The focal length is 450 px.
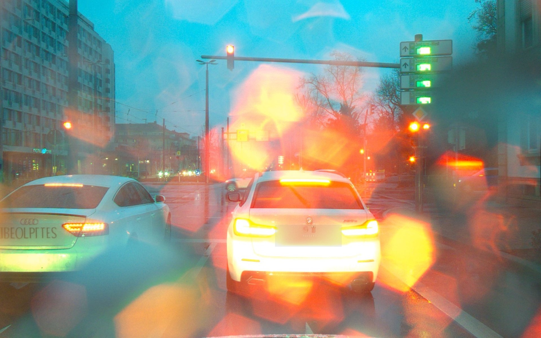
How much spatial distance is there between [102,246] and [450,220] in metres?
11.0

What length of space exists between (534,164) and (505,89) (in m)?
3.39

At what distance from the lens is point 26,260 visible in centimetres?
489

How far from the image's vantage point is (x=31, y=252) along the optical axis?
16.2ft

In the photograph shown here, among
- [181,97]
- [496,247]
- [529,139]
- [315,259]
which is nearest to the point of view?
[315,259]

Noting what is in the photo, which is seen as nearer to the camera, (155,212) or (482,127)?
(155,212)

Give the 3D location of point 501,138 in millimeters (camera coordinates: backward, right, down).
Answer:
(-18422, 9198, -1077)

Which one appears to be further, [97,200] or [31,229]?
[97,200]

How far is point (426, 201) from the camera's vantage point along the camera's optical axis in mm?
4815

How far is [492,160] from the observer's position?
1577 centimetres

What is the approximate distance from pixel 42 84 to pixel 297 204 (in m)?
85.1

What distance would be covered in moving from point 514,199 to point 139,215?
1585cm

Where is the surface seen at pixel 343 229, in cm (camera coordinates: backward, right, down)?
(-487, 73, 65)

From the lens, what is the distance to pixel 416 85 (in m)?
16.3

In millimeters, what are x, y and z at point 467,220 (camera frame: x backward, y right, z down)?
(-13147, 5566, 1501)

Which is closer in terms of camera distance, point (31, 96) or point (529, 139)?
point (529, 139)

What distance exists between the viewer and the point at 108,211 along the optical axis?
535cm

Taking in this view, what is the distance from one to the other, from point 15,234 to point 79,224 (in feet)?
2.14

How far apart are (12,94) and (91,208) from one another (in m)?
74.9

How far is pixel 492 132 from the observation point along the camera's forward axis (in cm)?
1574

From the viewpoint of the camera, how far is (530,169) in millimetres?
16664

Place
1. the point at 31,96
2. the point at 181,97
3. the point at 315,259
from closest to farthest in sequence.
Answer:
the point at 315,259
the point at 181,97
the point at 31,96

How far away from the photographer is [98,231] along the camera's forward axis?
5094 mm
